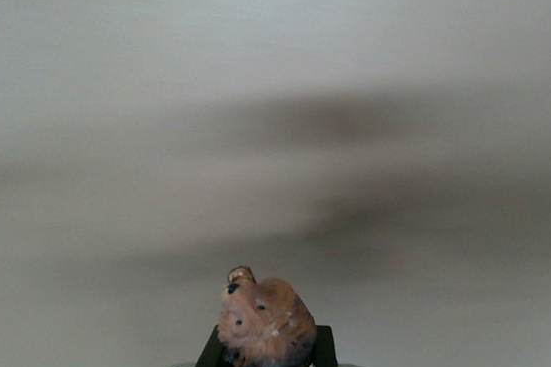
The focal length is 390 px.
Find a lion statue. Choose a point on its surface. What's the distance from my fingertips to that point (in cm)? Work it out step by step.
Where the fingertips would meet: at (271, 347), depth: about 16.4 cm
Lion statue: at (264, 332), depth: about 12.7 cm
Forward = object depth - fingertip depth = 12.7 - 16.4 = -3.7 cm
Right of the fingertips: about 0.0 cm
Down from the fingertips: about -1.9 cm
Total distance = sqrt(forward^2 + right^2 + down^2) = sqrt((-3.7)^2 + 0.0^2 + (-1.9)^2) = 4.2 cm
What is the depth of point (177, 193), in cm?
26.0
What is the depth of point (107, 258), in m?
0.281
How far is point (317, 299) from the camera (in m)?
0.286
